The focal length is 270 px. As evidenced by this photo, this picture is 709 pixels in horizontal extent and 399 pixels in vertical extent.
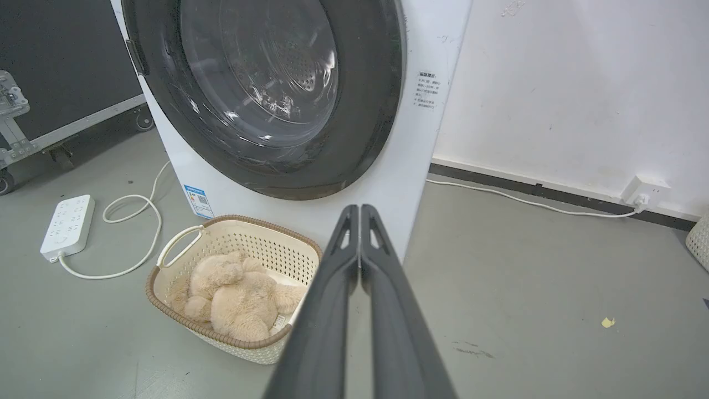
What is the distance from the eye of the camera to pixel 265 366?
1.715ft

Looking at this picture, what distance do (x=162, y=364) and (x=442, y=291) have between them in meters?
0.622

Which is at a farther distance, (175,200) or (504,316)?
(175,200)

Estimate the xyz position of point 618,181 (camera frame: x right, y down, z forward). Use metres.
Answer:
(0.862, -0.046, 0.858)

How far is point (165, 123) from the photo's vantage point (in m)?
0.601

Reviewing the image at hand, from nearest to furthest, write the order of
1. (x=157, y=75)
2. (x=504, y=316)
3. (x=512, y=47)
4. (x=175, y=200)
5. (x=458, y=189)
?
(x=157, y=75)
(x=504, y=316)
(x=512, y=47)
(x=175, y=200)
(x=458, y=189)

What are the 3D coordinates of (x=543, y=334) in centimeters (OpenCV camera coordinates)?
(42.5, 31.1, 59.5)

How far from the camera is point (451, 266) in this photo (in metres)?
0.736

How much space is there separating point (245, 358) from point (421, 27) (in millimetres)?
604

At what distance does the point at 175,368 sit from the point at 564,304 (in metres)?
0.874

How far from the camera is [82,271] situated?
663mm

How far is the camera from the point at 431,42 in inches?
13.41

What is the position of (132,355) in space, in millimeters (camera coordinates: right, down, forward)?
(-443, 320, 523)

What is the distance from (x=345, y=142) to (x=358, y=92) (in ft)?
0.258

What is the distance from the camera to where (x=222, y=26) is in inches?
18.18

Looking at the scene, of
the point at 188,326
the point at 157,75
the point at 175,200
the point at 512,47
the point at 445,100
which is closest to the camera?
the point at 445,100

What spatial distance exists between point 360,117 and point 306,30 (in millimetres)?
159

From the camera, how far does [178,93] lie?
50.4 cm

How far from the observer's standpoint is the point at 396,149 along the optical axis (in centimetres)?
44.2

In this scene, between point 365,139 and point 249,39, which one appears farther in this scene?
point 249,39

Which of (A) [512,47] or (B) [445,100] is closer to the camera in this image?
(B) [445,100]

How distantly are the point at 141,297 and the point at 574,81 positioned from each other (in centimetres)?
125.2

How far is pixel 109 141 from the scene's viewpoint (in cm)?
118.5
